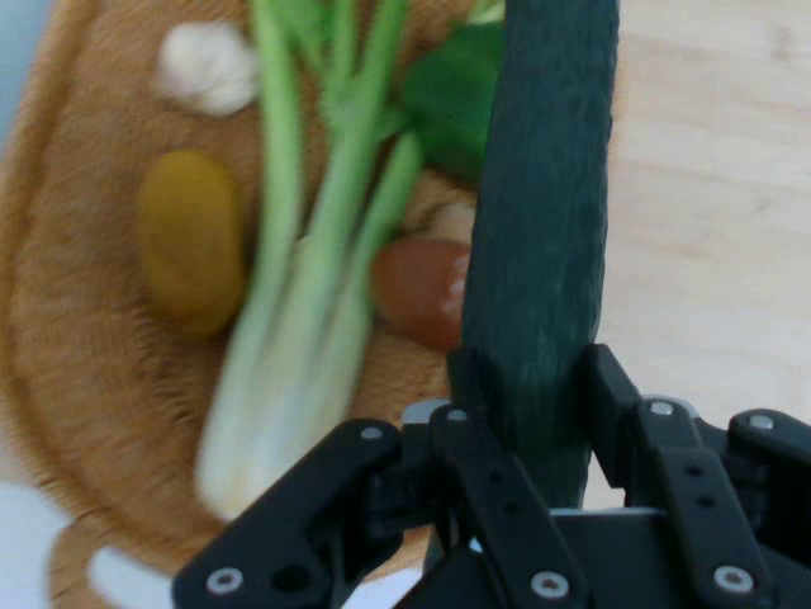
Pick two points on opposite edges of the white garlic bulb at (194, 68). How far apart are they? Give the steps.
Actual size ≈ 4.7 cm
Opposite edges: (157, 68), (257, 68)
Size in the image = 257 - 157 = 100 px
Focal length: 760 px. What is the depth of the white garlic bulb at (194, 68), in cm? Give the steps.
Distance from the camera = focal length * actual size / size in the image = 760 * 4.7 / 100 = 35.7 cm
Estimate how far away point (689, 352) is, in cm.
40.7
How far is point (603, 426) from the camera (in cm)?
16.8
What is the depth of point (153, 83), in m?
0.388
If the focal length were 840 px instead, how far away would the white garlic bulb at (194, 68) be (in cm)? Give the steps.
Distance from the camera = focal length * actual size / size in the image = 840 * 4.7 / 100 = 39.5 cm
